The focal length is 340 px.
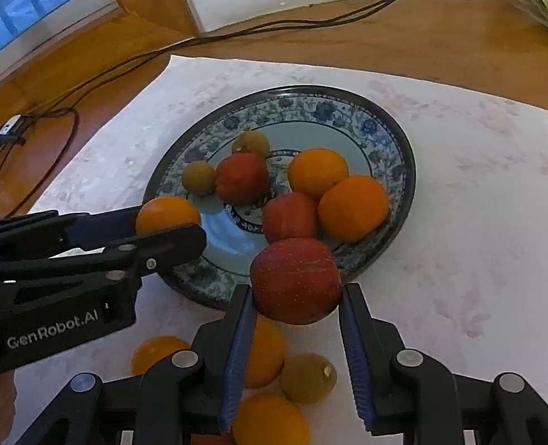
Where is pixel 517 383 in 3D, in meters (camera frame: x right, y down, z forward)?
(0.057, 0.040, 0.061)

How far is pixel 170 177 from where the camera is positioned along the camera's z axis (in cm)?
24.1

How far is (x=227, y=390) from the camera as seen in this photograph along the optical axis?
75 millimetres

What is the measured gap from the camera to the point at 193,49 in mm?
425

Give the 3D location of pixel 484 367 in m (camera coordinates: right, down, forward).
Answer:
(0.096, 0.070, 0.129)

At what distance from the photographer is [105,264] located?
0.121 metres

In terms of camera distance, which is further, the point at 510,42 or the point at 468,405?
the point at 510,42

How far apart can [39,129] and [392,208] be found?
1.781ft

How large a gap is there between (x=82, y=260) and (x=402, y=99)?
0.797ft

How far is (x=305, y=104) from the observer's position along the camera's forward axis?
248mm

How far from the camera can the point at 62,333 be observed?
0.090 metres

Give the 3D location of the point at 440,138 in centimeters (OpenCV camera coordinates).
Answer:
(11.3, -5.7, 21.2)

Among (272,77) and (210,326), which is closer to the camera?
(210,326)

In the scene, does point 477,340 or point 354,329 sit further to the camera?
point 477,340

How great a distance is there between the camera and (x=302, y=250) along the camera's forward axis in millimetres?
117

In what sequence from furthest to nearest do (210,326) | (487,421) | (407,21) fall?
(407,21) > (210,326) > (487,421)

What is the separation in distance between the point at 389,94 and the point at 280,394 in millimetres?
232

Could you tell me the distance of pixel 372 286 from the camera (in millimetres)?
171

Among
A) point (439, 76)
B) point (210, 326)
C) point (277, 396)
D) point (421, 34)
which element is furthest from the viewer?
point (421, 34)

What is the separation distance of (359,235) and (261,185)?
0.067 m

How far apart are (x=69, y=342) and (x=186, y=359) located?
46 mm

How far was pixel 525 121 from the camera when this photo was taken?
0.653 feet

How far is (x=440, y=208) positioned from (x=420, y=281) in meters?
0.048
